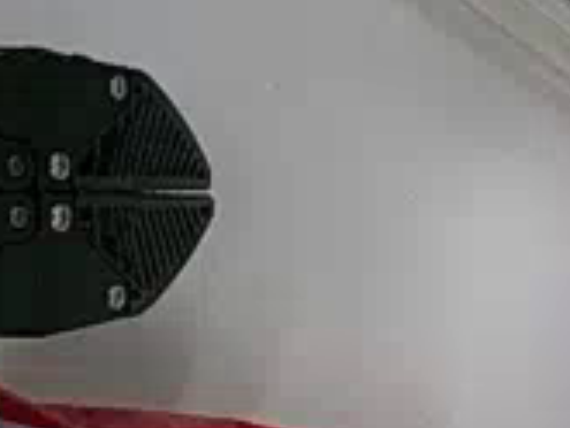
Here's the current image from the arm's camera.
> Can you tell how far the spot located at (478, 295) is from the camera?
290 millimeters.
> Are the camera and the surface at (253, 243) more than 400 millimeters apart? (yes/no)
No.
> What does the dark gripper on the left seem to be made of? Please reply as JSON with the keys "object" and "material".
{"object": "dark gripper", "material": "probably plastic, with metal screws"}
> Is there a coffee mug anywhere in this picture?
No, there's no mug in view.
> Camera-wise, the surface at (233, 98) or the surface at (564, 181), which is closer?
The surface at (233, 98).
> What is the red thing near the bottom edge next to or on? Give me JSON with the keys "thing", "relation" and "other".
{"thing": "red object, mostly out of view", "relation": "appears to be on", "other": "pale grey-white surface"}
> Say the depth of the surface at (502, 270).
300 millimeters.
